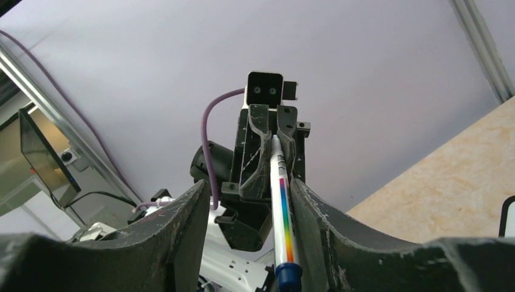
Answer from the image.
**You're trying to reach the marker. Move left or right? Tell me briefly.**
Right.

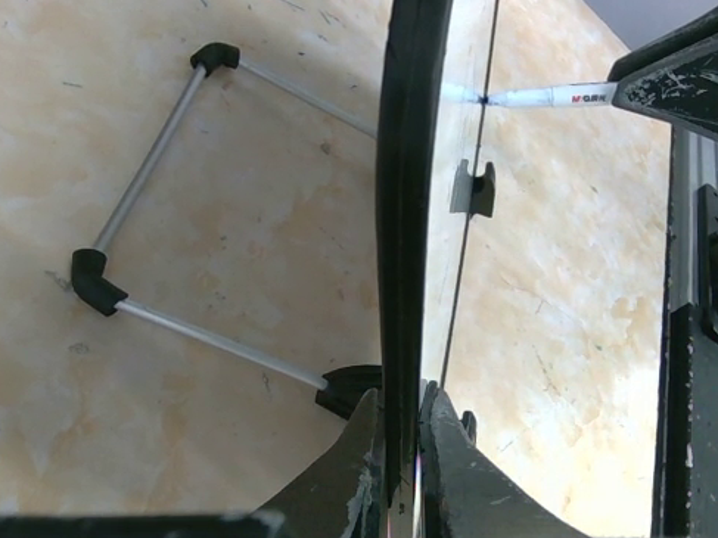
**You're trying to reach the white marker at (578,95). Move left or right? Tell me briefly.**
Right.

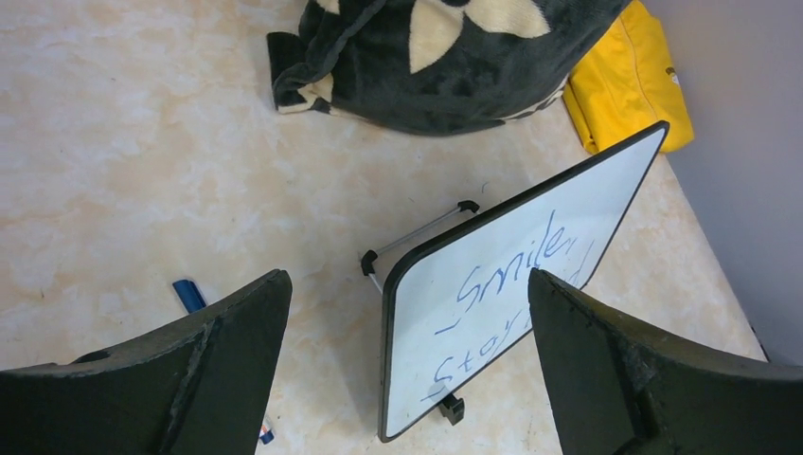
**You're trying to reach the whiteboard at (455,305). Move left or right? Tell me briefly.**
Right.

